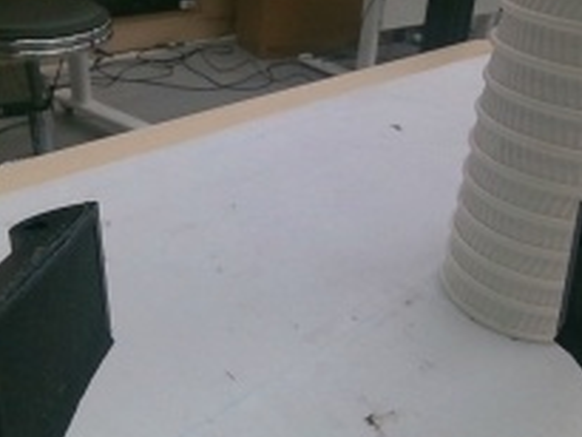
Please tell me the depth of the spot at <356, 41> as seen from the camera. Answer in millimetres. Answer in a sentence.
From the lens, the spot at <356, 41> is about 2823 millimetres away.
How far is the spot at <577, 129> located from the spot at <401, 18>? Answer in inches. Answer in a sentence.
Taking depth into account, the spot at <577, 129> and the spot at <401, 18> are 88.3 inches apart.
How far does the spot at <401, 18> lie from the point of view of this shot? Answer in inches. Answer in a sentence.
The spot at <401, 18> sits 91.7 inches from the camera.
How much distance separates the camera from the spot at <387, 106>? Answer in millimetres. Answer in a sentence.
The range from the camera to the spot at <387, 106> is 510 millimetres.
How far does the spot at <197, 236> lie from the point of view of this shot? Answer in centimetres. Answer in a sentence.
The spot at <197, 236> sits 32.8 centimetres from the camera.
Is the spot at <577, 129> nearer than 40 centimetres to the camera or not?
yes
